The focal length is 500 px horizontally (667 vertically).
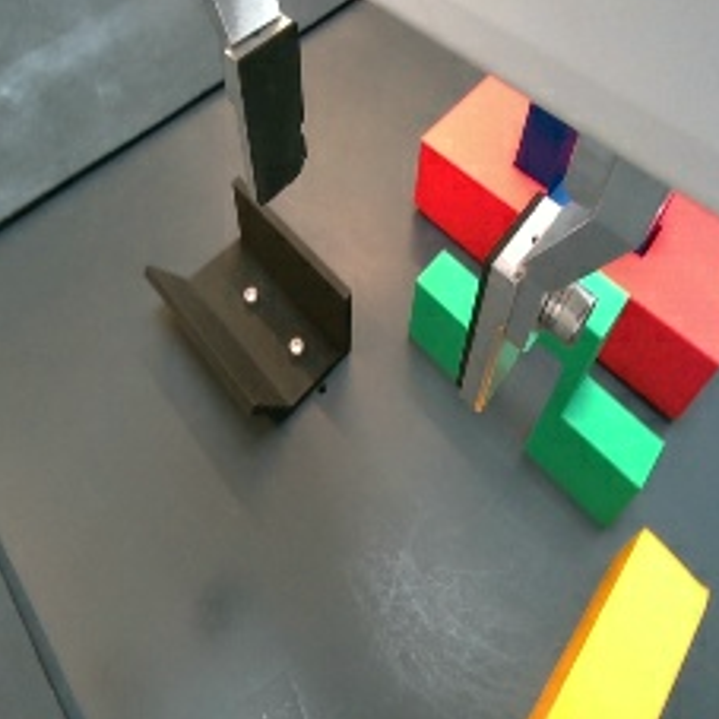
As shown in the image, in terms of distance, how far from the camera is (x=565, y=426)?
0.29m

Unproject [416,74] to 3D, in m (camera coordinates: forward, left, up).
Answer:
(0.524, -0.060, 0.226)

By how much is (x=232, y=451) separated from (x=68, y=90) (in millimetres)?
301

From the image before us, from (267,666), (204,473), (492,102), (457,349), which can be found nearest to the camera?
(267,666)

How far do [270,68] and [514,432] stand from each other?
25.1cm

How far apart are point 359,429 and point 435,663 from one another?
118 mm

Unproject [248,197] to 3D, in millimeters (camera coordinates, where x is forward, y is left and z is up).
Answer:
(360, 81, 89)

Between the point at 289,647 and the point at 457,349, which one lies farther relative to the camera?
the point at 457,349

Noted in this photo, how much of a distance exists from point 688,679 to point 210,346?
31.1cm

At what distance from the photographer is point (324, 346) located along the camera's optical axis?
355 millimetres

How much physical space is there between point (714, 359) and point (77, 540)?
39.4 cm

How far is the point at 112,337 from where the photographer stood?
1.182 ft

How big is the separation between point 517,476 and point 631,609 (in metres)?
0.09

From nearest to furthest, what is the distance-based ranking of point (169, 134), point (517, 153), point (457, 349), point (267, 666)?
point (267, 666) < point (457, 349) < point (517, 153) < point (169, 134)

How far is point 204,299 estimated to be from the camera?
1.215 ft

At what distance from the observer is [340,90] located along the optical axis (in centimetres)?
50.7

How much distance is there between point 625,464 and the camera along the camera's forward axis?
0.28 meters

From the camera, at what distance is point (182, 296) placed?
34.5cm

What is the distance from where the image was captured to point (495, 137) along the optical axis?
0.39 metres

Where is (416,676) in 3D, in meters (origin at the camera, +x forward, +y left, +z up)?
(0.267, -0.031, -0.130)

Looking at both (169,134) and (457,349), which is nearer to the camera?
(457,349)

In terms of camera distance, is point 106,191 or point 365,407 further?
point 106,191

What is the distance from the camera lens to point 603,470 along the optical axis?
28.8cm
